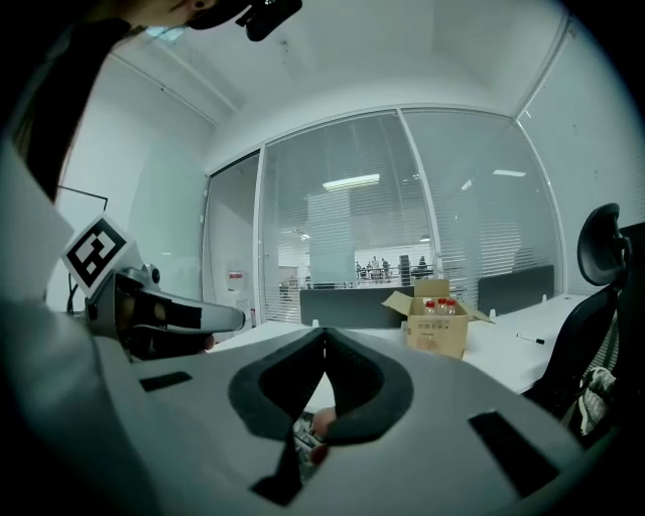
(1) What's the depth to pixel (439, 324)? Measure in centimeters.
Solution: About 37.7 cm.
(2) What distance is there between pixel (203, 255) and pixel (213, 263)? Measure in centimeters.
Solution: About 39.2 cm.
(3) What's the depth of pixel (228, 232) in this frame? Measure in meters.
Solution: About 1.975 m.
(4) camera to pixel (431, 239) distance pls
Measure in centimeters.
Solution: About 79.9 cm.
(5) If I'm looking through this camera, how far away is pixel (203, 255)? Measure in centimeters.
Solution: About 151.5 cm.
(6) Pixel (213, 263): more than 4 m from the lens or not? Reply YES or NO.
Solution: NO.
